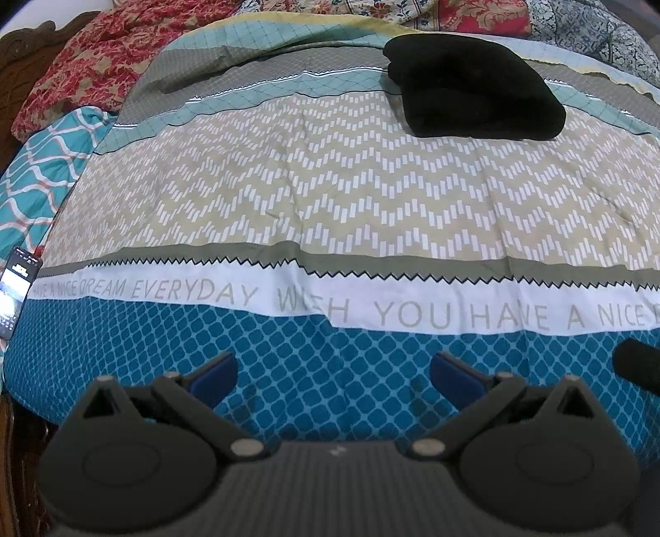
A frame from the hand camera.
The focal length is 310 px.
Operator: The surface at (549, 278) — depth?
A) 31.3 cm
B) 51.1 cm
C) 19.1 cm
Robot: C)
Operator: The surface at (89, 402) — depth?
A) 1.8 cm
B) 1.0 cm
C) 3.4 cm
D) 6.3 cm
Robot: D)
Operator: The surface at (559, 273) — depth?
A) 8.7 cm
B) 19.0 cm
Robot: B)
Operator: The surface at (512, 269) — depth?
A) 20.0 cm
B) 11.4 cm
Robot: A)
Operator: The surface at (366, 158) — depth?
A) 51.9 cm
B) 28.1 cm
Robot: B)
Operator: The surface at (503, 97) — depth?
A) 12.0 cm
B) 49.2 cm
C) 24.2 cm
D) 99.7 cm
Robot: C)
